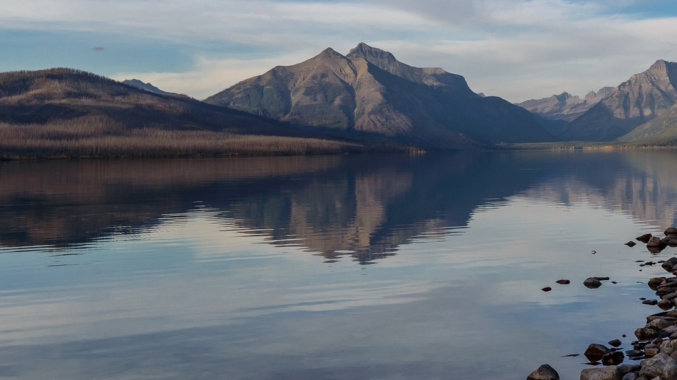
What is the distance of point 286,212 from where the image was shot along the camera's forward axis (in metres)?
62.9

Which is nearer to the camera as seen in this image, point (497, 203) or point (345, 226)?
point (345, 226)

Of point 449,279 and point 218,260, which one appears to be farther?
point 218,260

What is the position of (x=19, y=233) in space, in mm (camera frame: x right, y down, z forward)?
(-19622, 2643, 49026)

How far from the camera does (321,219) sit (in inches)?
2268

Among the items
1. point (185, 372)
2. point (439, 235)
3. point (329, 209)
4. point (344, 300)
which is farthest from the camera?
point (329, 209)

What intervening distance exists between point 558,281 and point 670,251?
9849mm

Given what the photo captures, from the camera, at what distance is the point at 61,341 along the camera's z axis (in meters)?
21.8

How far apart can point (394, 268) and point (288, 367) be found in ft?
50.8

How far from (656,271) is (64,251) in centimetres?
2864

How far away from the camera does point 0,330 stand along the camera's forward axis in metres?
23.3

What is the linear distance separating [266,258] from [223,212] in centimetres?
2641

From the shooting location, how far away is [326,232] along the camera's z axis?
48775 mm

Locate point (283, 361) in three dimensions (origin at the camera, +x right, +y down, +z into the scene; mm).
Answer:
(-1312, 4170, 18934)

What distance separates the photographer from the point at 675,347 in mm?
16991

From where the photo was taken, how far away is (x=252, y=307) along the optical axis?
25.7 meters

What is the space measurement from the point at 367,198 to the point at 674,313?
59.1 meters

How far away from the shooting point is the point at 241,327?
2283 centimetres

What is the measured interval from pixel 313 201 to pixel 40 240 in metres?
33.8

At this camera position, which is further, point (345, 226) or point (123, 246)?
point (345, 226)

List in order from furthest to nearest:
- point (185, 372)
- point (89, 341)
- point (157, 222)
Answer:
point (157, 222), point (89, 341), point (185, 372)

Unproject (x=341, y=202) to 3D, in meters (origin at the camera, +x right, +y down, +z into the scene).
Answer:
(0.40, 1.18, 75.04)

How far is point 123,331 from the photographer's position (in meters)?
22.7
